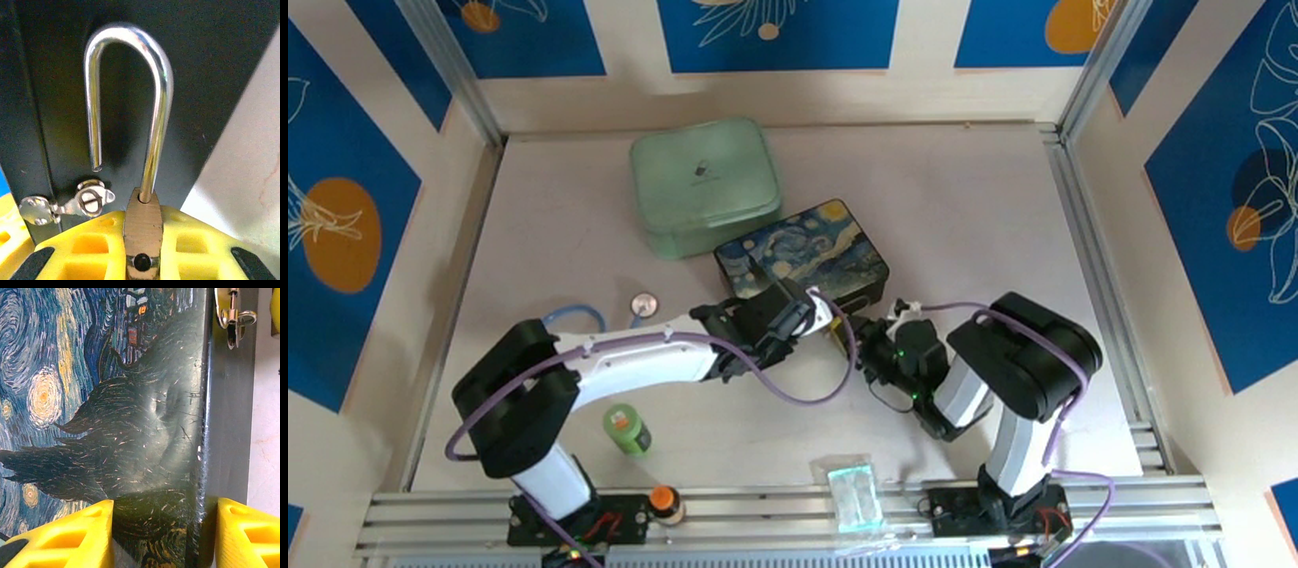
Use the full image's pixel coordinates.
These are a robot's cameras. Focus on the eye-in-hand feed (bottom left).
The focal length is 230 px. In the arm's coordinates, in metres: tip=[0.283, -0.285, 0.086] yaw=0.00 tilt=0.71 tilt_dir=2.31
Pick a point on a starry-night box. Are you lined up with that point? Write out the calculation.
Starry-night box: at (92, 404)
Spot straight below the gripper: (166, 513)
Error right in the picture ≈ -0.025 m
Error up in the picture ≈ 0.045 m
Picture right, in the arm's axes = (cos(yaw), sin(yaw)) = (cos(0.00), sin(0.00)) = (1.000, 0.000)
Picture up, in the arm's axes = (-sin(yaw), cos(yaw)) = (0.000, 1.000)
Move = error right × picture right + error up × picture up = -0.025 × (1.000, 0.000) + 0.045 × (0.000, 1.000) = (-0.025, 0.045) m
Goal = tip + move = (0.283, -0.285) + (-0.025, 0.045) = (0.258, -0.240) m
Length of the move = √((-0.025)² + 0.045²) = 0.051 m
Lined up (within 0.02 m)? 0.051 ≥ 0.02, so no
